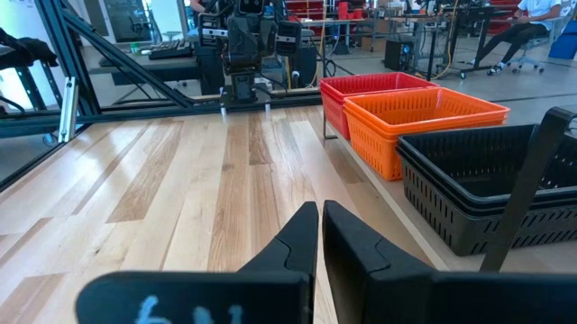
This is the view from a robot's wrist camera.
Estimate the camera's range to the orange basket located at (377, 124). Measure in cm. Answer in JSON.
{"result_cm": 32.5}
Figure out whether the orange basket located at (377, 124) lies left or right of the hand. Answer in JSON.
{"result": "right"}
